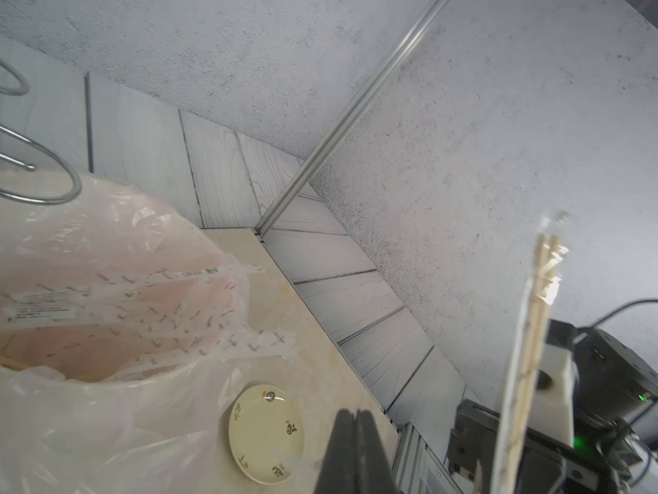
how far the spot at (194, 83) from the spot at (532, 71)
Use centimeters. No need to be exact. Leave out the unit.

66

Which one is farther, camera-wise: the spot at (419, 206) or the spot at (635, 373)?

spot at (419, 206)

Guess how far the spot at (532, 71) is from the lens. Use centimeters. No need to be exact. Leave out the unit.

58

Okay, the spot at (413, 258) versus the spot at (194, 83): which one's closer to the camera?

spot at (194, 83)

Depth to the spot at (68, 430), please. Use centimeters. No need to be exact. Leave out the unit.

15

